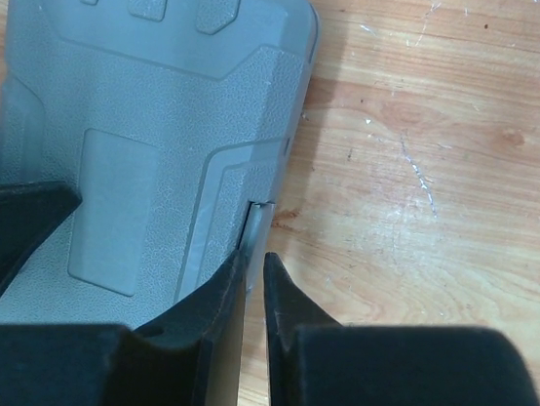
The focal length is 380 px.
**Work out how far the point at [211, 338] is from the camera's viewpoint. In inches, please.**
~2.7in

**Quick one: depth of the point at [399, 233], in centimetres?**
~18.2cm

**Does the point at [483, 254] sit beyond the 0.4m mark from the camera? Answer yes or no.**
No

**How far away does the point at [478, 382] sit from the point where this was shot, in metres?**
~0.030m

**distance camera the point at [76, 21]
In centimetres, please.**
~14.1cm

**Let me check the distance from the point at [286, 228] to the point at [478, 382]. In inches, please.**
~6.3in

